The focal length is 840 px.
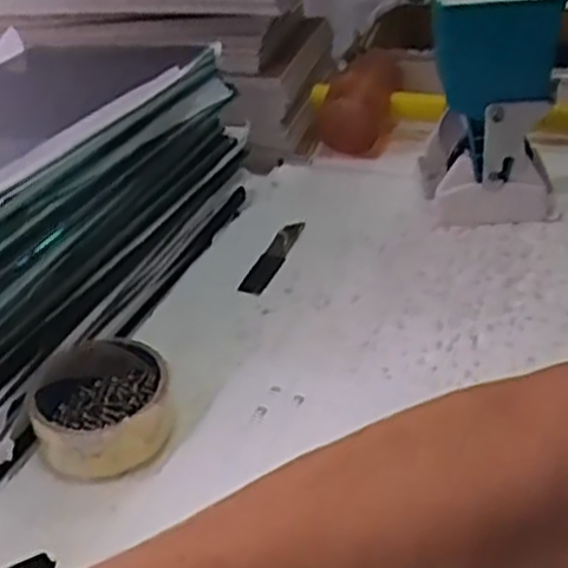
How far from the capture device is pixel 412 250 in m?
0.679

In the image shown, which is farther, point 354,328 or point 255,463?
point 354,328

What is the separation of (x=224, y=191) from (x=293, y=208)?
2.53 inches

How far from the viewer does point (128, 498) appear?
18.72 inches

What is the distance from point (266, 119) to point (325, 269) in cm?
23.6

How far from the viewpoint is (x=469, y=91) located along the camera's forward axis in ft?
2.816

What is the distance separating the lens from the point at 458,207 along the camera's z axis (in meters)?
0.694

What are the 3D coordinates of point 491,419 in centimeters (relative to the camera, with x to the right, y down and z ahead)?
(6.9, 4.5, 28.2)

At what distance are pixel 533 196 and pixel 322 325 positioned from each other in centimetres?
22.2

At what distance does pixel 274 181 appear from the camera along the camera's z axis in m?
0.812

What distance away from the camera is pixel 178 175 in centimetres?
71.5

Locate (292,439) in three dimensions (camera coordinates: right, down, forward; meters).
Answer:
(0.005, 0.092, 0.500)

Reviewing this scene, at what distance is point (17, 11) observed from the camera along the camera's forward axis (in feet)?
2.999

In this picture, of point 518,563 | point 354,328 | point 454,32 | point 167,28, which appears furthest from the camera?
point 167,28

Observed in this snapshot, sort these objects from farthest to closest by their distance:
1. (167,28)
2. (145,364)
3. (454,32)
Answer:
(167,28)
(454,32)
(145,364)

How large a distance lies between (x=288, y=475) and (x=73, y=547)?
23.5 cm

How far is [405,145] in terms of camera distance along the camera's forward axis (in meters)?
0.851

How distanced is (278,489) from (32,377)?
0.301 m

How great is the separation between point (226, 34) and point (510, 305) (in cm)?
42.9

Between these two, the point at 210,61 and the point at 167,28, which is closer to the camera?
the point at 210,61

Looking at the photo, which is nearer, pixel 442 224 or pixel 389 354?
pixel 389 354

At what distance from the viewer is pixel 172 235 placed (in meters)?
0.652

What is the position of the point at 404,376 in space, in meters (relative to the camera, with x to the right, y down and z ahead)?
(0.078, 0.060, 0.549)
